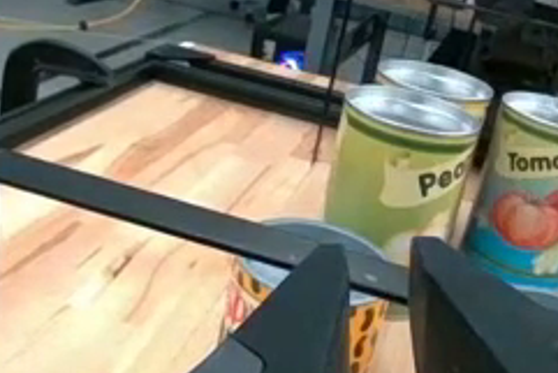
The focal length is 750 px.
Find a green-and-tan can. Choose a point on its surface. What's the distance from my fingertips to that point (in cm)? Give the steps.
Where the fingertips would meet: pixel (375, 273), depth ≈ 11.0 cm
Green-and-tan can: pixel (408, 135), depth ≈ 33.7 cm
Ahead = object depth - fingertip depth = 33.7 - 11.0 = 22.7 cm
Right of the fingertips ≈ 3.6 cm
Down from the fingertips ≈ -2.2 cm
Total distance = √(ahead² + right² + down²) = √(22.7² + 3.6² + (-2.2)²) = 23.1 cm
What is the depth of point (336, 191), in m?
0.363
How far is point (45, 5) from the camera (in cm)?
416.5
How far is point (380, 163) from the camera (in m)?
0.342
